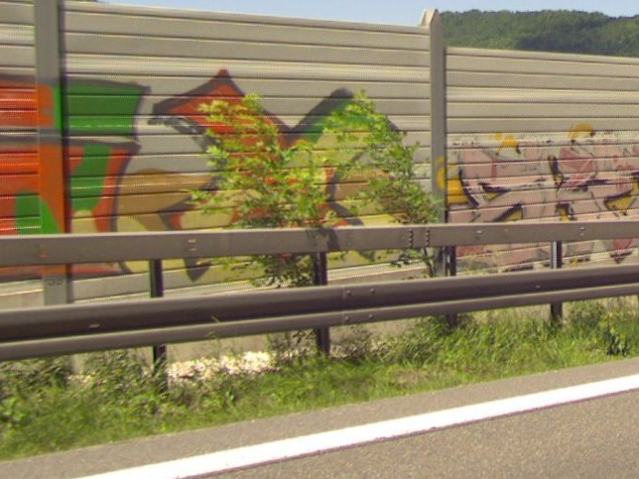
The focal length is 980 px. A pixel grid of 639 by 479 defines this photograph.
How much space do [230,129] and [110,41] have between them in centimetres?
150

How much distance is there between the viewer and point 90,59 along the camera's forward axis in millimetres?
8726

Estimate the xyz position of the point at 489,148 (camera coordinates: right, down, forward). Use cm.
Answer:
(193, -100, 1105)

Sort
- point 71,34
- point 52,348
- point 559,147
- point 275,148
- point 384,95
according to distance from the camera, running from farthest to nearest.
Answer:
point 559,147 → point 384,95 → point 275,148 → point 71,34 → point 52,348

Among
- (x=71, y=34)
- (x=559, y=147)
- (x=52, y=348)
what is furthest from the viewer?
(x=559, y=147)

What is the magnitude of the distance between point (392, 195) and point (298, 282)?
112 cm

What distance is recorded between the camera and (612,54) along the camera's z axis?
12.0m

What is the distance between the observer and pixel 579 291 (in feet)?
29.7

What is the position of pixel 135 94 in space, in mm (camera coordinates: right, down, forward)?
(-1551, -1214, 8933)

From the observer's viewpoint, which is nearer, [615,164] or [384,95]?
[384,95]

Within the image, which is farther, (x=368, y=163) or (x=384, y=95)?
(x=384, y=95)

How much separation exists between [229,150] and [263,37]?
157cm

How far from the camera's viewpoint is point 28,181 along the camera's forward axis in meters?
8.58

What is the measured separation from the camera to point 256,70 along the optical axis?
9503mm

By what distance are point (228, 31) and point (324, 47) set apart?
1039mm

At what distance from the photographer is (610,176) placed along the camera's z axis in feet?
39.8

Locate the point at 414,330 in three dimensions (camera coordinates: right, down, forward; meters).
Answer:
(0.80, 0.73, 8.29)

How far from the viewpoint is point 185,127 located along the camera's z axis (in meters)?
9.17

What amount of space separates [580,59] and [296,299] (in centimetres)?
595

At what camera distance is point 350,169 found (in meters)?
8.74

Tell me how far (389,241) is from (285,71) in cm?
236

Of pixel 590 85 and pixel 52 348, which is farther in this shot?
pixel 590 85

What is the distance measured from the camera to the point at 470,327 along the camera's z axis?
8537mm
